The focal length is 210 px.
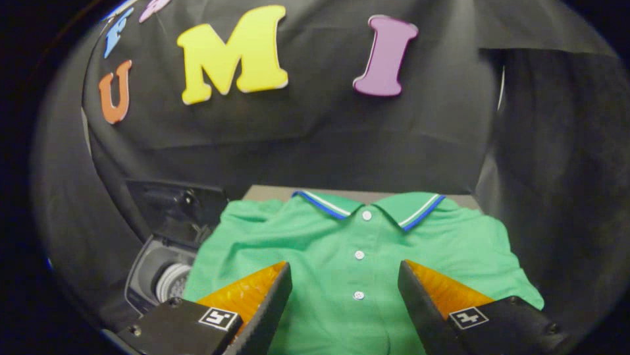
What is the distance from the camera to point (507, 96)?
1.440ft

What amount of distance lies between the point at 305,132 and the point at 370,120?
194 mm

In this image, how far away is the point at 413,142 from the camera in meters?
0.598

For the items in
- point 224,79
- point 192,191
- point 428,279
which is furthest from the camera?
point 224,79

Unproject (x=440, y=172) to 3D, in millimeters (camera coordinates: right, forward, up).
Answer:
(424, 630, 23)

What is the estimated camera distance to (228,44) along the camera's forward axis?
0.468m

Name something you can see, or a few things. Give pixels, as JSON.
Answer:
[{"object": "collar", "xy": [370, 204]}, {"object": "washing machine", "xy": [161, 271]}, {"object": "green polo shirt", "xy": [351, 285]}, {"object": "light table", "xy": [262, 192]}]

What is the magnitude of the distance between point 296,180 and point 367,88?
1.289 feet

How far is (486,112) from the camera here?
51.6cm

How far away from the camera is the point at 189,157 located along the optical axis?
0.679 meters

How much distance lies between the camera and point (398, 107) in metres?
0.557

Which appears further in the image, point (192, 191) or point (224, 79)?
point (224, 79)

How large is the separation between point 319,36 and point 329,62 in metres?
0.100

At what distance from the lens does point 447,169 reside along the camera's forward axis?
624 mm

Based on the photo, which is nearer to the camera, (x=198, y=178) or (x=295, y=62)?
(x=295, y=62)

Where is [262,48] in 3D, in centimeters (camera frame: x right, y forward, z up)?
(-16.8, 48.0, 41.7)

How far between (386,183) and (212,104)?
0.641m

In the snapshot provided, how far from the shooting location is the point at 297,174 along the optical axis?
68.1 centimetres
